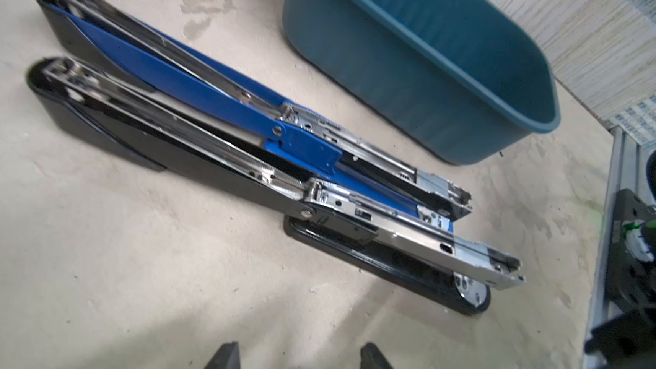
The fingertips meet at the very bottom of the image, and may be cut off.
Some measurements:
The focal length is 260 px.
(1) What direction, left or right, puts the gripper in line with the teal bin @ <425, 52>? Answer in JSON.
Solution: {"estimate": "right"}
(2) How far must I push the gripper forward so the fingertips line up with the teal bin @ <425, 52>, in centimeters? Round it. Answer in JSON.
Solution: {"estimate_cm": 13}
